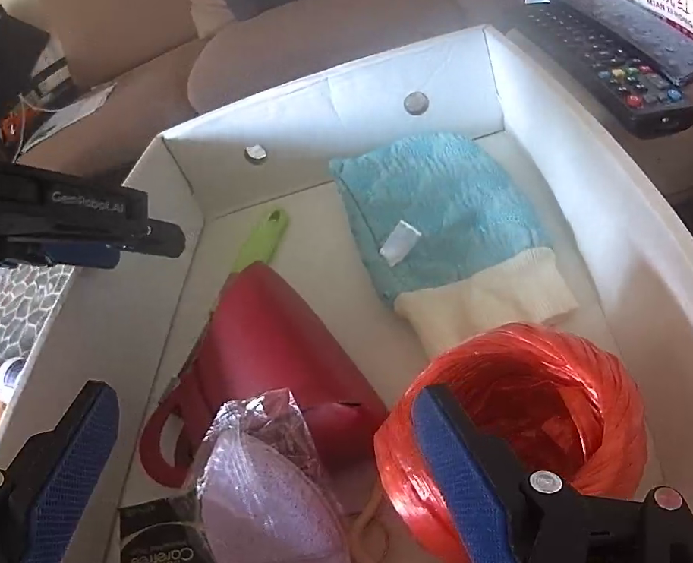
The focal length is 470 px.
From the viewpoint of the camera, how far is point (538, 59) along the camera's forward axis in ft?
0.857

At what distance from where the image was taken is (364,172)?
1.164 feet

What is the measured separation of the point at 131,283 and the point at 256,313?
12.3 centimetres

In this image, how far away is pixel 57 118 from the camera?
1093 millimetres

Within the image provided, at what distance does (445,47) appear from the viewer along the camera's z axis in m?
0.328

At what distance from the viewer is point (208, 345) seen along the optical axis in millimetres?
238

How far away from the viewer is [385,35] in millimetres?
862

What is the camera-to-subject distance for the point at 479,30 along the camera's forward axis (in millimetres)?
317

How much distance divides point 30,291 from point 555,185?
0.563m

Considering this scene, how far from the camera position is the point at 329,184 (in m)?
0.409

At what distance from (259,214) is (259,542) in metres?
0.299

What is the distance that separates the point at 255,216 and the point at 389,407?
0.232 meters

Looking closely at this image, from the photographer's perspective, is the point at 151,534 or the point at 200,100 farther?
the point at 200,100

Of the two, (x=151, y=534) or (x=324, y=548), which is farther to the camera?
(x=151, y=534)

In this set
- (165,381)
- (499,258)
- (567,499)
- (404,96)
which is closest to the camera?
(567,499)

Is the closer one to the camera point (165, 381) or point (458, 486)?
point (458, 486)

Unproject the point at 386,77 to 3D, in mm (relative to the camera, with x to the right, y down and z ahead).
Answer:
(36, -159, 344)

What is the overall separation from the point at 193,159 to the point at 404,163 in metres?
0.185

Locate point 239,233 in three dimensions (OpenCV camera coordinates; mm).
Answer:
(-93, -42, 401)

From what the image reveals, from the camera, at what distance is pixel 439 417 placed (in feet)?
0.334

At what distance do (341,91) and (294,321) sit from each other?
0.212 metres

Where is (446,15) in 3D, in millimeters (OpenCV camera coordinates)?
(228, -537, 840)

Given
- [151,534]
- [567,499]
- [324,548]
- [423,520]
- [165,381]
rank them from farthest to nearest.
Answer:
[165,381], [151,534], [324,548], [423,520], [567,499]
